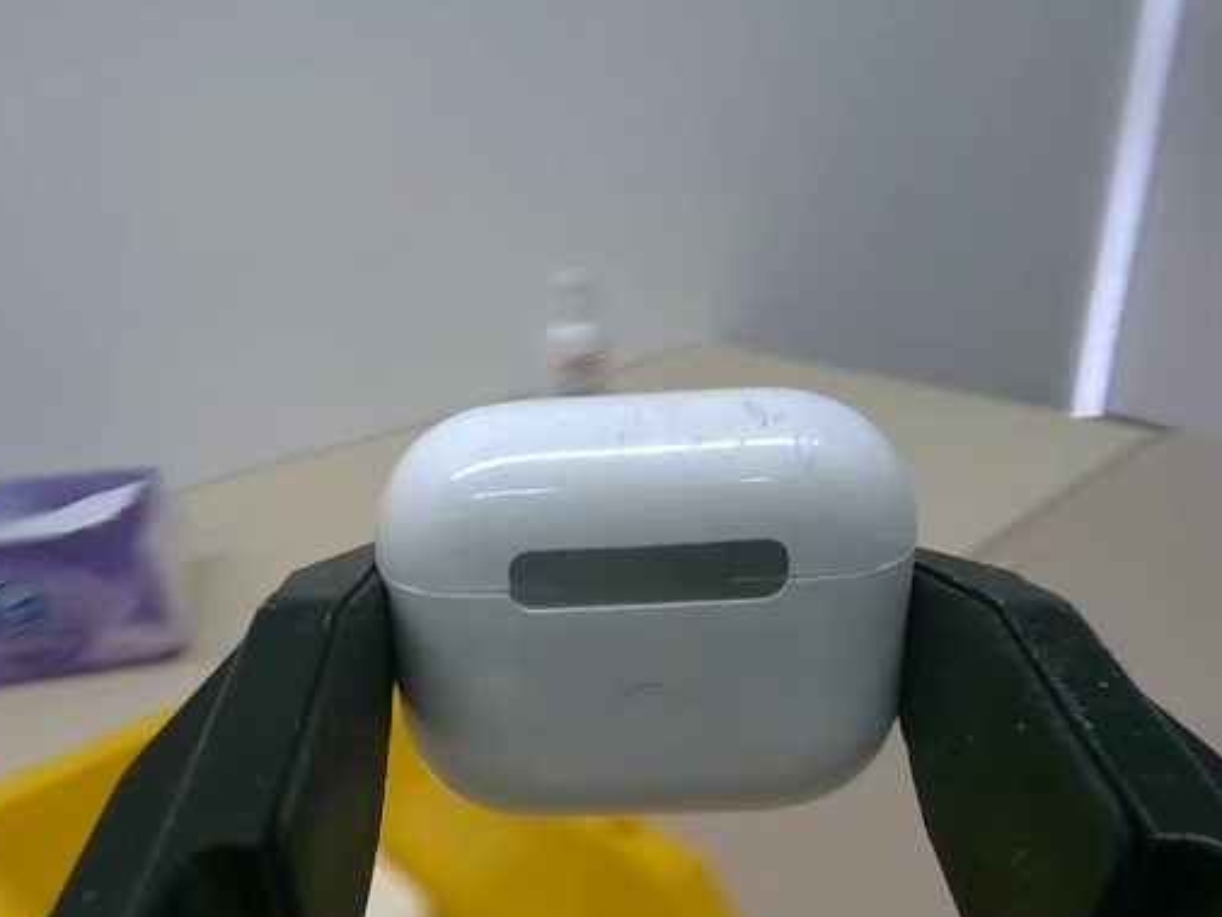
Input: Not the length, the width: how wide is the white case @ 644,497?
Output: about 5 cm
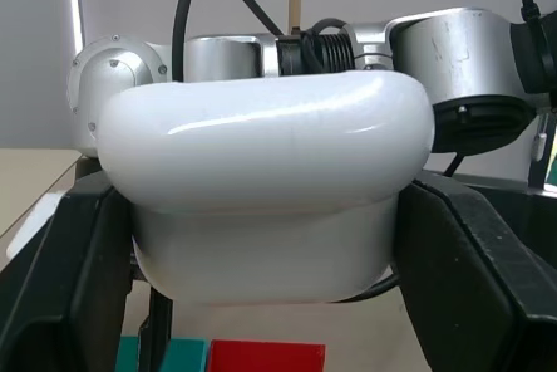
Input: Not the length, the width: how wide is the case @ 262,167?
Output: about 5 cm
